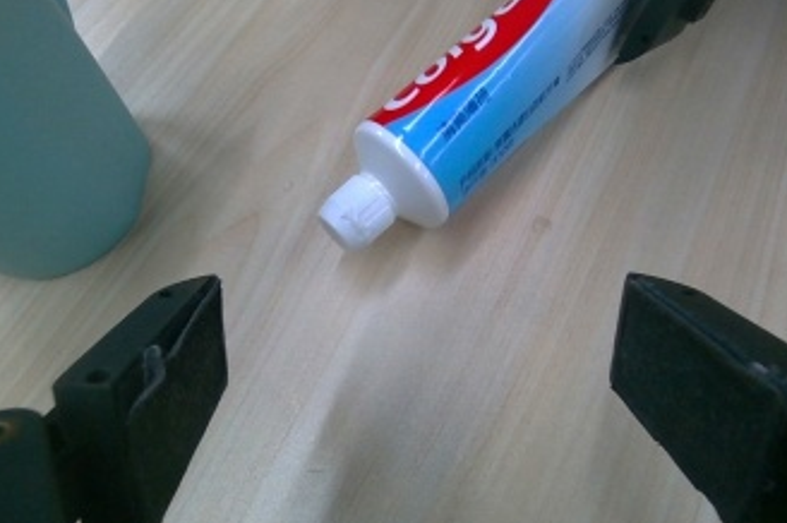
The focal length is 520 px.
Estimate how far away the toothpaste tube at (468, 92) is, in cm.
14.9
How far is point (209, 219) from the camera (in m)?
0.180
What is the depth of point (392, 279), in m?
0.165
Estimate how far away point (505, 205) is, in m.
0.170
